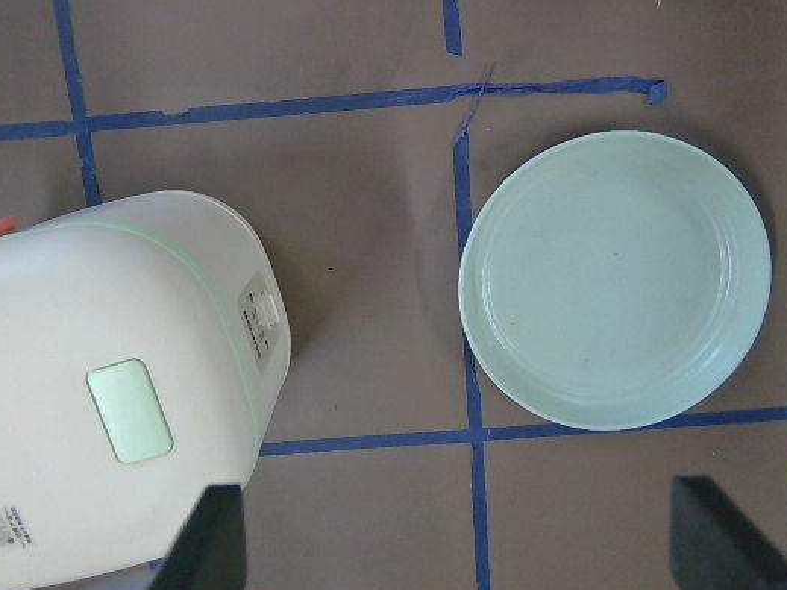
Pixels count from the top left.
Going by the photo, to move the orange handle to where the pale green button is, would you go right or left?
Right
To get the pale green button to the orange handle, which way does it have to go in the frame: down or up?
Up
